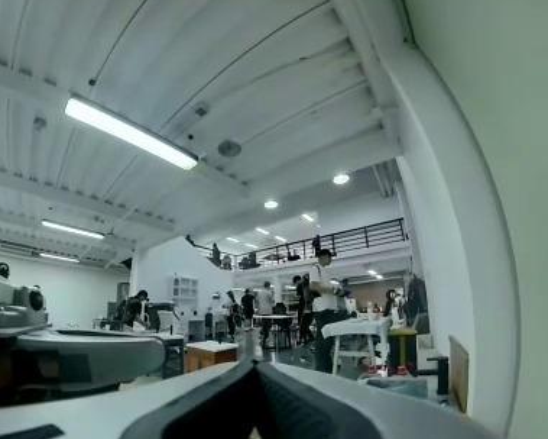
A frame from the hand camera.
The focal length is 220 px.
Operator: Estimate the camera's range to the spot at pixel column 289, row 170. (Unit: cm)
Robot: approx. 271.9 cm
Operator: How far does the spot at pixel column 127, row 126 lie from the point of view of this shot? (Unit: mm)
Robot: approx. 1421 mm
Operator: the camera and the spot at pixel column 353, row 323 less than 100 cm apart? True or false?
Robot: false
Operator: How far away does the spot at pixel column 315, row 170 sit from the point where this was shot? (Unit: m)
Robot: approx. 2.518 m
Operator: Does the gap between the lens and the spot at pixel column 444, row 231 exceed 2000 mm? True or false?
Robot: false
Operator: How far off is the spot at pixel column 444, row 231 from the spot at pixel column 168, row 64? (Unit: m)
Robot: approx. 2.089 m
